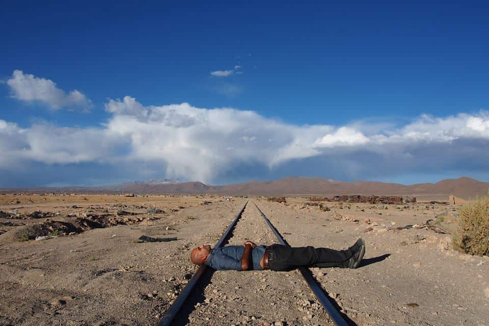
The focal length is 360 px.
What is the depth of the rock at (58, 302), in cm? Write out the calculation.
Endpoints: (51, 302), (66, 302)
True size ≈ 21.8 cm
Apparent size = 66 - 51 = 15 px
Depth = focal length * true size / apparent size = 360 * 21.8 / 15 = 523.2 cm
